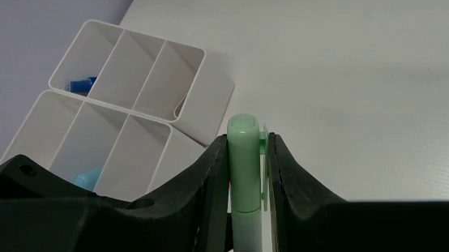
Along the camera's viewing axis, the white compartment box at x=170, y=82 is 38 centimeters out.
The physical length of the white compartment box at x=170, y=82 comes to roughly 19 centimeters.
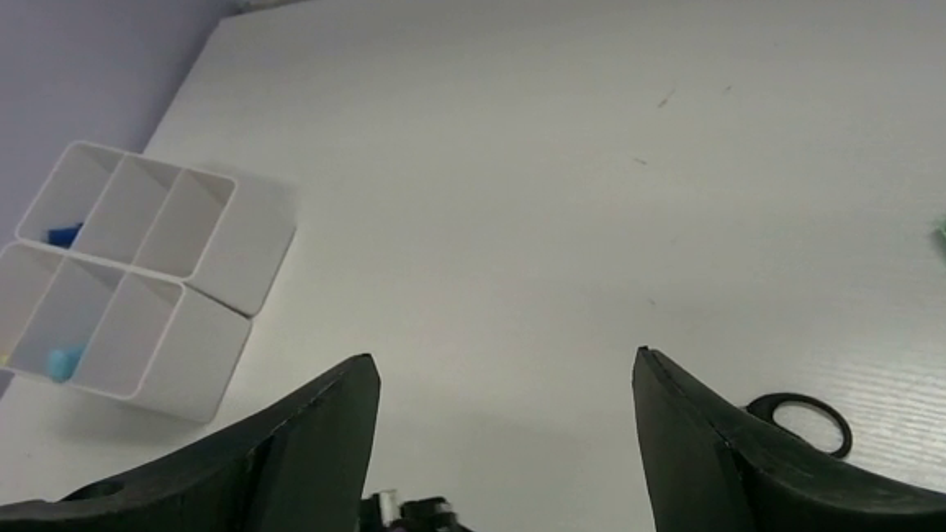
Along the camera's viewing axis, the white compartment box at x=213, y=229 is 56 centimeters out.
